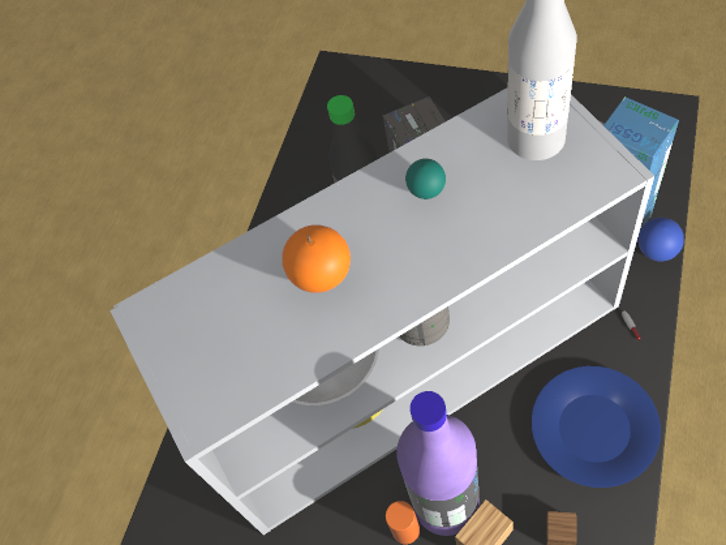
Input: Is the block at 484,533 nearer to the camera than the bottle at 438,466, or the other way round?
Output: bottle
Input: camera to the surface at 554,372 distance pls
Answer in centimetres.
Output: 100.3
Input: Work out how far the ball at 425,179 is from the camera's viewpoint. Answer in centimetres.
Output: 78.9
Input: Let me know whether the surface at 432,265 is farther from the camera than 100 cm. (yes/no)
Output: no
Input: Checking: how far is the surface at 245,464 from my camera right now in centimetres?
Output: 85.0
